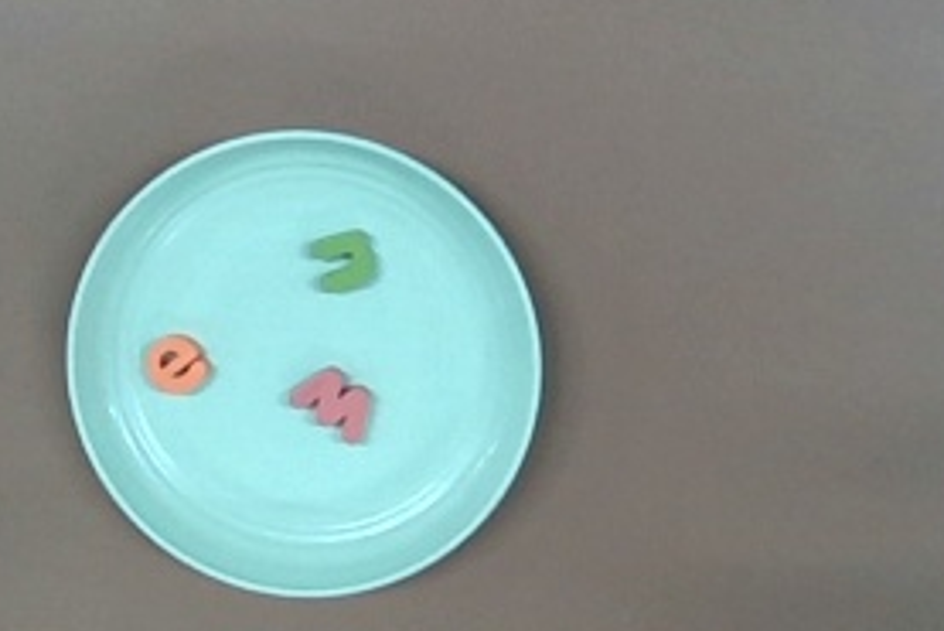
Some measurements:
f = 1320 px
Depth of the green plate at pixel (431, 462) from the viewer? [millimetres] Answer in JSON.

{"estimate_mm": 573}

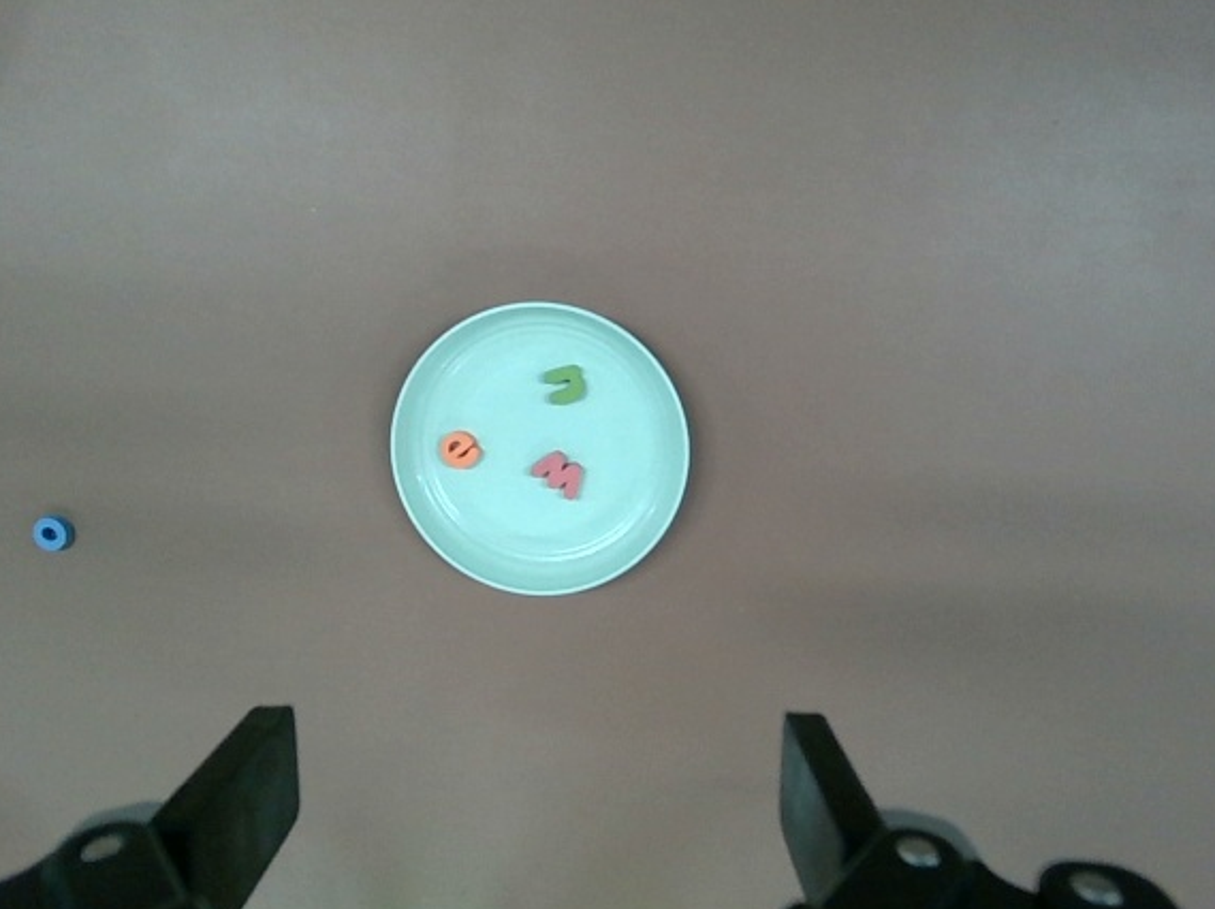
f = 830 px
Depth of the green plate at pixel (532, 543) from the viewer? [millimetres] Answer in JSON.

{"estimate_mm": 581}

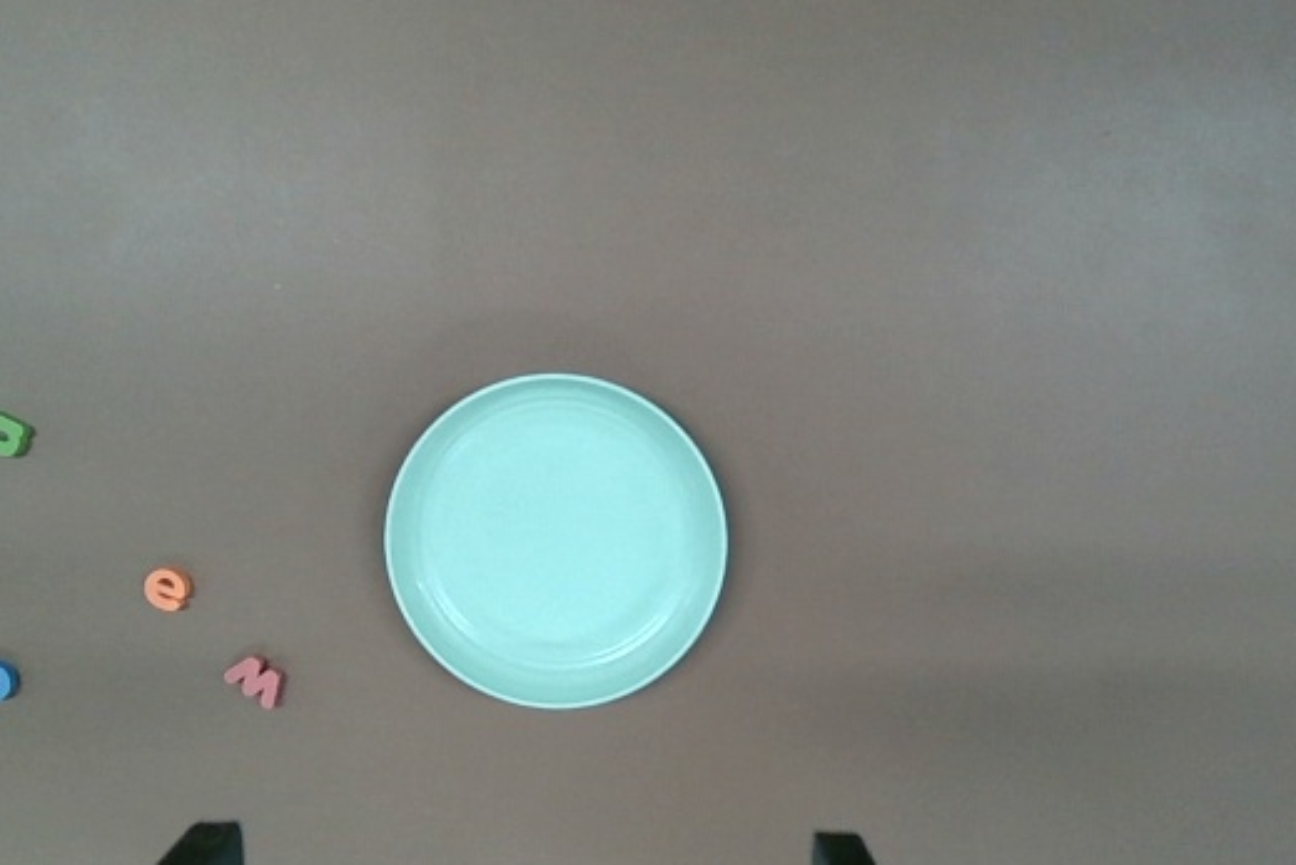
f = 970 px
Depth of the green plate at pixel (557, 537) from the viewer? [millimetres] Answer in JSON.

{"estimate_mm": 580}

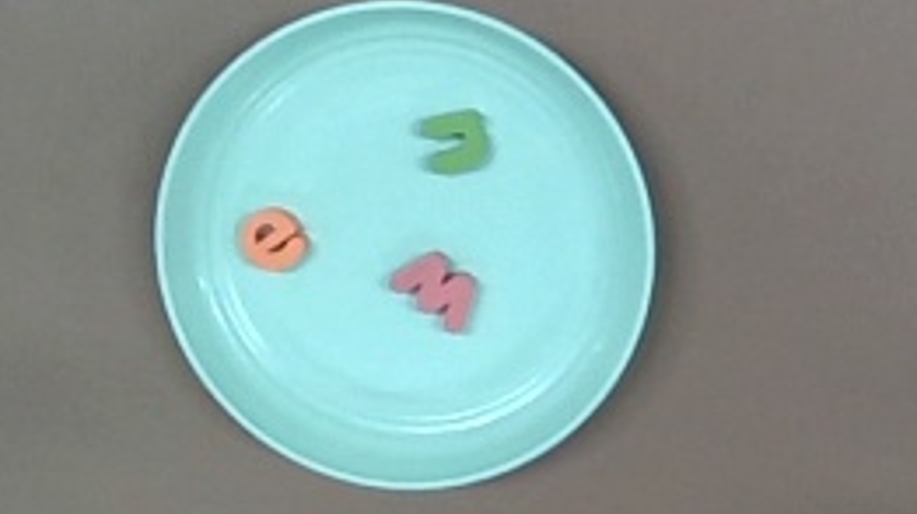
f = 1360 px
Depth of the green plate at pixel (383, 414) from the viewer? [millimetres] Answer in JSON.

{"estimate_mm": 571}

